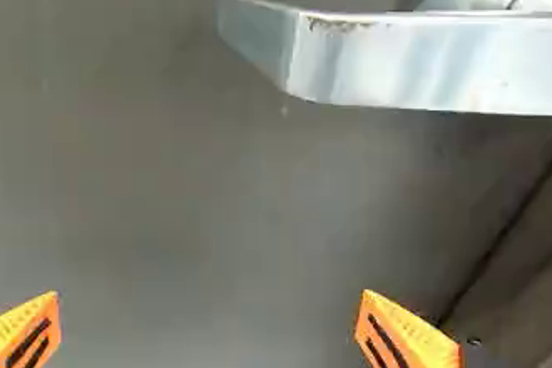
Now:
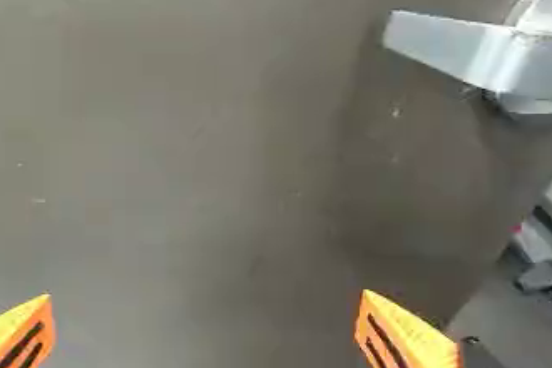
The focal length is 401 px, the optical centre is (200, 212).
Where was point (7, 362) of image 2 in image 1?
on the gripper
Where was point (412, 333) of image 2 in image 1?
on the gripper
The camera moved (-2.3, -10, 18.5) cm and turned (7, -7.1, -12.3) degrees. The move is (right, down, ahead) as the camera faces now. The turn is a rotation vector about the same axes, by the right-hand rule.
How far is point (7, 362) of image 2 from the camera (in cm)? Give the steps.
Match in image 1: it moves with the camera, so can't triangulate
Depth ≈ 14.4 cm
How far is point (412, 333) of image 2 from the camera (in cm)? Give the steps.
Match in image 1: it moves with the camera, so can't triangulate
Depth ≈ 14.6 cm
